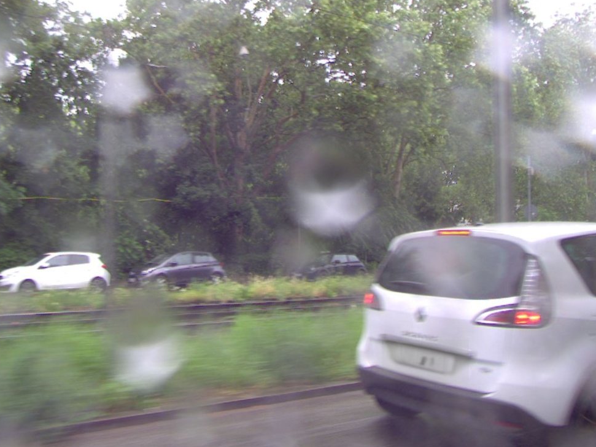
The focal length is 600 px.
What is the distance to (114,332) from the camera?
5.77 meters

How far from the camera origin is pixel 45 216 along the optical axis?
82.5 ft

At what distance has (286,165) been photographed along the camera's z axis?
35043mm

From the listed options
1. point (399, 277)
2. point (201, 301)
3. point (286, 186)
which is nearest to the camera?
point (399, 277)

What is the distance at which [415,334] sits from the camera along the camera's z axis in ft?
13.3

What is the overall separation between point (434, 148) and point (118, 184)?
1871 centimetres

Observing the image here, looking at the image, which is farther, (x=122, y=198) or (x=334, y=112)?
(x=334, y=112)

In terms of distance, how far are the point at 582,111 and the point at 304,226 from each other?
107ft

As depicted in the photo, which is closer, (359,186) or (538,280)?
(538,280)

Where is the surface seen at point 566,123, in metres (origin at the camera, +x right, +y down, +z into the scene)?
(21.42, -7.76, 52.02)

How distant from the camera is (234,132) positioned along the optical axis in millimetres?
33470

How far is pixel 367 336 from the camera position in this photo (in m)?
4.36

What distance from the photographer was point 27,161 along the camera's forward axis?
2625cm

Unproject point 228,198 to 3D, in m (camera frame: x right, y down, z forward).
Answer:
(-3.46, -1.20, 29.68)

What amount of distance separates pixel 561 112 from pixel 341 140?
24797 millimetres

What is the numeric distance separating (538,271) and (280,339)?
2.76 m

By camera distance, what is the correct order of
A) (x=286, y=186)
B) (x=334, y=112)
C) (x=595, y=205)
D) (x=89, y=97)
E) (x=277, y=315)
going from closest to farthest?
(x=277, y=315) → (x=89, y=97) → (x=334, y=112) → (x=286, y=186) → (x=595, y=205)

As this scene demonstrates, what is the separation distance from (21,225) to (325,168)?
1766 cm

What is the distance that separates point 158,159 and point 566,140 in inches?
1444

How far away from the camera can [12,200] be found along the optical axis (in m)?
22.9

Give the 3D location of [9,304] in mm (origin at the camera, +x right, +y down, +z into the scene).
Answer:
(-6006, 1622, 11937)

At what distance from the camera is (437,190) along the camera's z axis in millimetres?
43055

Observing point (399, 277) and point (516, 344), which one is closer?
point (516, 344)
